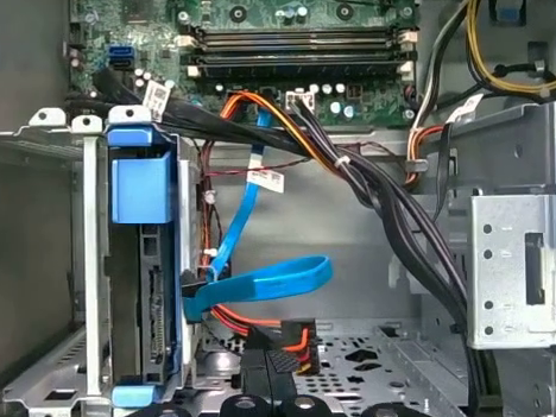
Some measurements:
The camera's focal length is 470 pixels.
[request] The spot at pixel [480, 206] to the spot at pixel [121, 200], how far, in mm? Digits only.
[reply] 142
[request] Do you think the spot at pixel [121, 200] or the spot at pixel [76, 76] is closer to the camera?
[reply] spot at pixel [121, 200]
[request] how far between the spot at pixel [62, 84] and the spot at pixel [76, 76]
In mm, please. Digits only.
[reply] 22
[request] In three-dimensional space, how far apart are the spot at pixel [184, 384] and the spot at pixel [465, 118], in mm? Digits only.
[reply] 199
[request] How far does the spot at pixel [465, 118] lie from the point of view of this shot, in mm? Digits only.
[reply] 264
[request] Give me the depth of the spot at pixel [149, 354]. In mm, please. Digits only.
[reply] 194
